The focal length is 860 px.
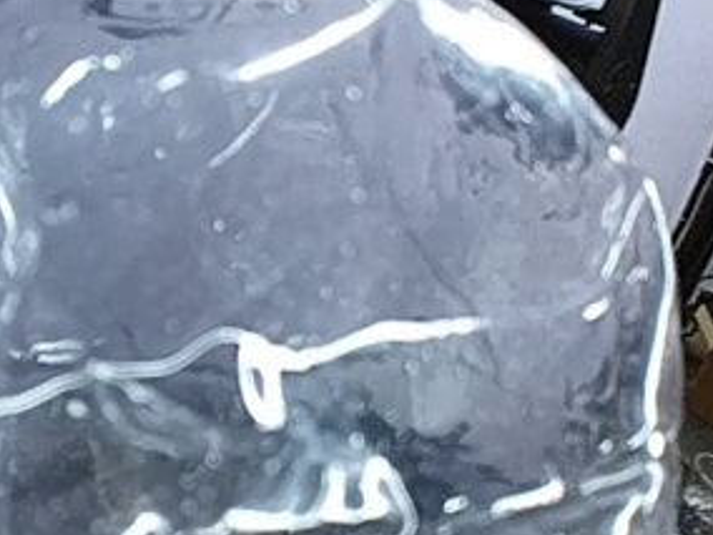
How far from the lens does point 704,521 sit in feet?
2.593

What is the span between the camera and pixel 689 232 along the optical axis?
29.51 inches

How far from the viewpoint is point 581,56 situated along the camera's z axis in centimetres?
42.1

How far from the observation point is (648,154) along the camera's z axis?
735 mm

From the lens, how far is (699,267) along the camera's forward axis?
75.2 centimetres
